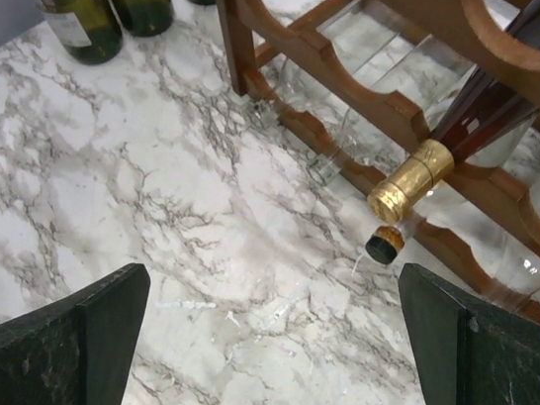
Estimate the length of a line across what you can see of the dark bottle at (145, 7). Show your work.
Physical span ≈ 7.0 cm
Opposite edges: (115, 7), (172, 7)
Apparent span = 172 - 115 = 57 px
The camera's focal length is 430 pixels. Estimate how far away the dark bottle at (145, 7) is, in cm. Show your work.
Depth = focal length · physical span / apparent span = 430 · 7.0 / 57 = 52.8 cm
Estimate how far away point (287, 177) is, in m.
0.474
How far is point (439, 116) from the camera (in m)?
0.368
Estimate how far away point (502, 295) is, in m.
0.372
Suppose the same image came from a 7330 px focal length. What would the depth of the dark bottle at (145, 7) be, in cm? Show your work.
Depth = focal length · physical span / apparent span = 7330 · 7.0 / 57 = 900.2 cm
